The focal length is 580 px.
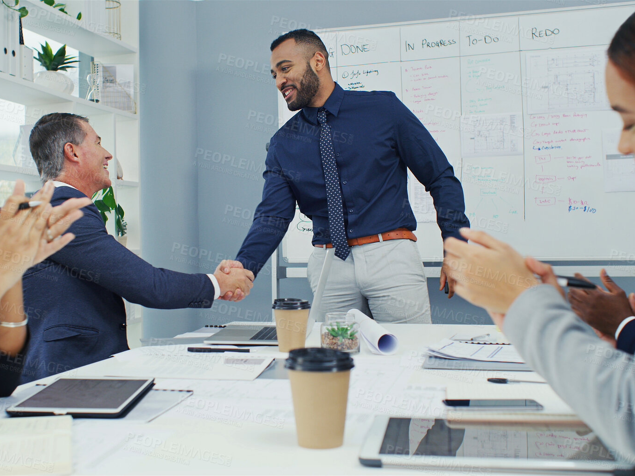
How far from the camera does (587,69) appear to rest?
297cm

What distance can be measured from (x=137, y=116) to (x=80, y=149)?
1.58 meters

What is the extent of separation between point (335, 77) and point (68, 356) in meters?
2.23

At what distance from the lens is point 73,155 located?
6.02 feet

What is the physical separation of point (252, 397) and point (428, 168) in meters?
1.54

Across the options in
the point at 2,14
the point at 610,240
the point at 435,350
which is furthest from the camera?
the point at 610,240

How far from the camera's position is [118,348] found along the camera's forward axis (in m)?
1.61

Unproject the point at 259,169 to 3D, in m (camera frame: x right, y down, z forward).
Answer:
(-0.36, -0.43, 3.60)

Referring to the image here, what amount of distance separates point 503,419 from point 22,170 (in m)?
2.37

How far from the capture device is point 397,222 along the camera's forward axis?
220 centimetres

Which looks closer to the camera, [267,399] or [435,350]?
[267,399]

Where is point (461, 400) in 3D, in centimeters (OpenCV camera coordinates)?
(21, 24, 87)

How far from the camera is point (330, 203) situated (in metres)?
2.19

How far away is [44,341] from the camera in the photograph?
148cm

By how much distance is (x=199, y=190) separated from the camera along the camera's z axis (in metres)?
3.71

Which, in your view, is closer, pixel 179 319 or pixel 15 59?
pixel 15 59

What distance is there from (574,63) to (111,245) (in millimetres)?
2477

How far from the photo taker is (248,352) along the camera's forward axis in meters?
1.36

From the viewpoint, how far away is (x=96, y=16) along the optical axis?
3045 mm

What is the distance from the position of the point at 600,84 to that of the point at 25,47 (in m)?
2.74

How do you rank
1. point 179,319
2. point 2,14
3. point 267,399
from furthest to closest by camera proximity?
point 179,319
point 2,14
point 267,399

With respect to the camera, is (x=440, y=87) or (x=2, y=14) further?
(x=440, y=87)

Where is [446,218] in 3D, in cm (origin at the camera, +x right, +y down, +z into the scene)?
(47, -7, 218)
